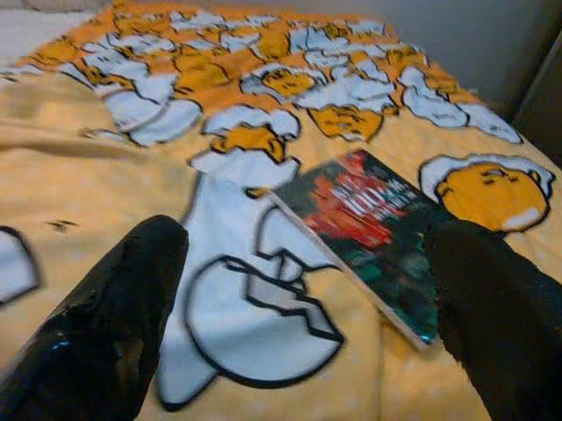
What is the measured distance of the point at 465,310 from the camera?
0.08 m

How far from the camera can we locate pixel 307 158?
17.97 inches

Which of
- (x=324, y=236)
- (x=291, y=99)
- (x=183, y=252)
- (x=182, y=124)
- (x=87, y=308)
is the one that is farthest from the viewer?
(x=291, y=99)

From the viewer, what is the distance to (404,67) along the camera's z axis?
2.515 ft

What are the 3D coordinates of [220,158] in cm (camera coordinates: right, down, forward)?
(-7.1, -6.2, 44.3)

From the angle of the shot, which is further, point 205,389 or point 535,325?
point 205,389

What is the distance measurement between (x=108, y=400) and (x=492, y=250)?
0.263 ft

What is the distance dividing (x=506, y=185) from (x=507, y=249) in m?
0.41

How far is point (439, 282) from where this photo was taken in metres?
0.10

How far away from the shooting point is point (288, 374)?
0.24 meters

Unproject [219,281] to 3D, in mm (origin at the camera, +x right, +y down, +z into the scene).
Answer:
(-45, 57, 278)

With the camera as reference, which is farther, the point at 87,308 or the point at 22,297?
the point at 22,297

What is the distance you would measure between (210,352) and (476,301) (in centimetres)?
19.6

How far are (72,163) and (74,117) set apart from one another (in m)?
0.11

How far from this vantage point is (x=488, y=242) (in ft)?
0.26

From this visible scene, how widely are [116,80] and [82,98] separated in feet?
0.70

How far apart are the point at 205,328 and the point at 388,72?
26.65 inches

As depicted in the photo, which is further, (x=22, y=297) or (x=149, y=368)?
(x=22, y=297)

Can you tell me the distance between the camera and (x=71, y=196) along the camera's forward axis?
0.29 m

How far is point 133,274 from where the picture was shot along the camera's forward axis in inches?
2.81

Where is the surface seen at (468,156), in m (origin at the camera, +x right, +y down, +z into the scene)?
(0.252, -0.070, 0.474)

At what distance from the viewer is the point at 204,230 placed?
1.051ft

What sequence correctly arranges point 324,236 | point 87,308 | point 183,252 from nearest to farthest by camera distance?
point 87,308, point 183,252, point 324,236
